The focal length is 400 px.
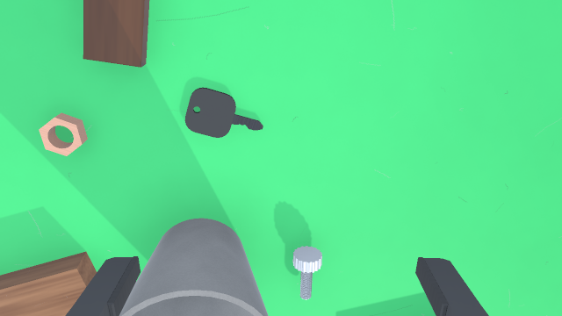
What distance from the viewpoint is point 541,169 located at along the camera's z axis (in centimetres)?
27.6

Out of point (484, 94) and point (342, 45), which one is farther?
point (484, 94)

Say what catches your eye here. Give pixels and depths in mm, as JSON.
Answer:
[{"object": "key", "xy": [215, 113], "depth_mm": 227}, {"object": "cup", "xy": [197, 271], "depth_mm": 185}, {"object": "block", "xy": [116, 31], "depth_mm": 194}, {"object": "nut", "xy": [58, 144], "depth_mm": 218}, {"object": "bolt", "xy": [306, 264], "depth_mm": 254}]

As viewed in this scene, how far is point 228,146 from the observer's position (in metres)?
0.238

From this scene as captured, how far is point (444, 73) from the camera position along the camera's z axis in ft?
0.791

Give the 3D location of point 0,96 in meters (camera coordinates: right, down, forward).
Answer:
(-0.150, -0.033, 0.211)

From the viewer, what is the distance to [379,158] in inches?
10.05

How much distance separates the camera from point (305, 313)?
0.292 metres

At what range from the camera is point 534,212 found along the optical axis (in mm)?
288

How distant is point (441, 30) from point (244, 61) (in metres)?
0.116

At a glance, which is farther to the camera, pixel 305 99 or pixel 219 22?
pixel 305 99

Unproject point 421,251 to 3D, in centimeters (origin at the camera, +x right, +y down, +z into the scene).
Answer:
(10.2, 6.8, 28.6)

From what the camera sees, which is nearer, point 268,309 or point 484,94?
point 484,94

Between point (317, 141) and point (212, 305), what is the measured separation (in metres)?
0.126

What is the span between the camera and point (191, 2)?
0.682 feet

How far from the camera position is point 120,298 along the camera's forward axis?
0.096 meters

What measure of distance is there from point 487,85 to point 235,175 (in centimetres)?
16.8

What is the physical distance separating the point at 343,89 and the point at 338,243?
0.352 ft
